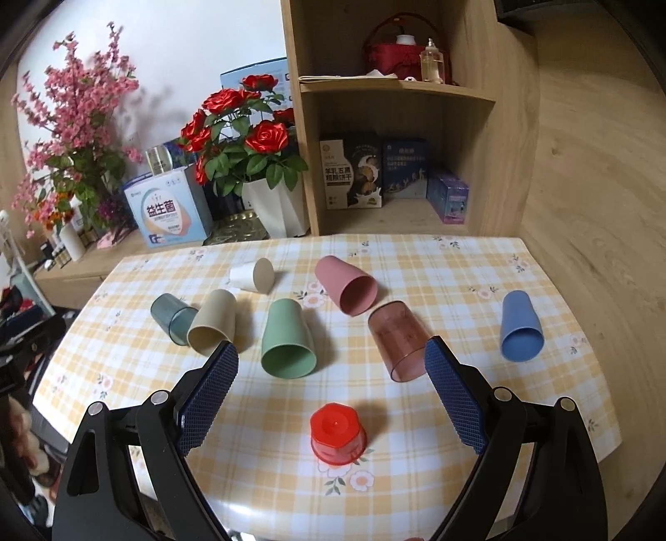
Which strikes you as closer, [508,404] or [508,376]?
[508,404]

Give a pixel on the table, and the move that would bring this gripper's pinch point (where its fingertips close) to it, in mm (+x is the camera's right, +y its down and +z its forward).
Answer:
(458, 266), offset (264, -56, 351)

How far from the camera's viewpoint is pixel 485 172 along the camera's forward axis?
19.36 inches

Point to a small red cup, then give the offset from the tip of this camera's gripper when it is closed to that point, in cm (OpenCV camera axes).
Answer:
(338,433), offset (0.8, 11.0, 8.0)

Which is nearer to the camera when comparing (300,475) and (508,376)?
(300,475)

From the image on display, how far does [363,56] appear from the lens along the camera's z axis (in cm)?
53.6

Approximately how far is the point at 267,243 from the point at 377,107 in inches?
21.92

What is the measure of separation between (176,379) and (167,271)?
0.345 m

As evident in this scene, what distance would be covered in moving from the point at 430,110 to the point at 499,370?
0.778m

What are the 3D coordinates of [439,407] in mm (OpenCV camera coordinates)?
(138, 163, 271)

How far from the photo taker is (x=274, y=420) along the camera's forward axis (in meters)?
0.282

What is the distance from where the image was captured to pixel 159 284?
532mm

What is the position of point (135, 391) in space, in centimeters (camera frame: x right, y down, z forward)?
(-32.3, 19.2, 30.7)

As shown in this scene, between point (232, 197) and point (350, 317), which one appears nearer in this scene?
point (350, 317)

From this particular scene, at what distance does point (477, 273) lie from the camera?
46.0 cm

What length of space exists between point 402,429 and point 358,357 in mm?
123

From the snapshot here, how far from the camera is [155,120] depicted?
71.5 centimetres

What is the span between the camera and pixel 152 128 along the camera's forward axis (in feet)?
2.413

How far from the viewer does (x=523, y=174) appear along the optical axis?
447 millimetres
